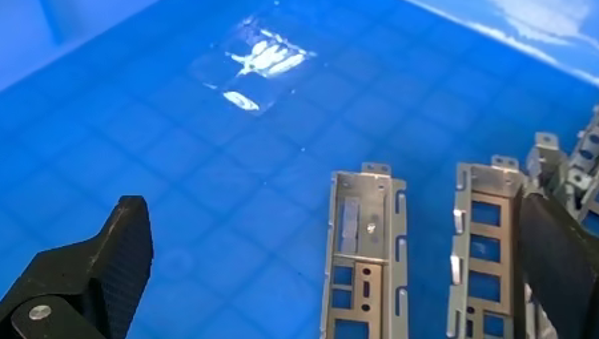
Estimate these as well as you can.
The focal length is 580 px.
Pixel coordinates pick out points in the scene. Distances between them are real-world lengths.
| est. distance the spot at <306, 71> to the spot at <217, 251> | 143 millimetres |
| farther from viewpoint the spot at <217, 251> vs the spot at <306, 71> | the spot at <306, 71> |
| the spot at <63, 222> depth value | 289 millimetres |
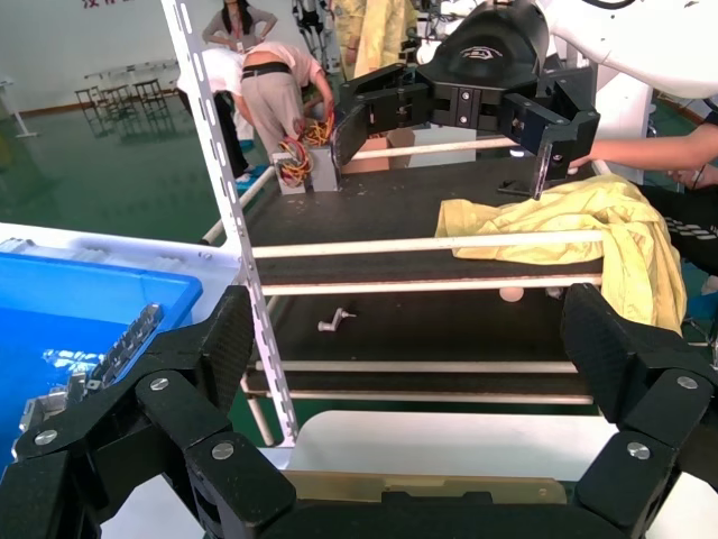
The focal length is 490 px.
| est. distance the yellow cloth located at <585, 224> to the low rack located at <416, 202> | 550 millimetres |
| farther from viewpoint the yellow cloth located at <585, 224> vs the low rack located at <416, 202> | the low rack |
| the spot at <506, 381> depth value | 1341 millimetres |
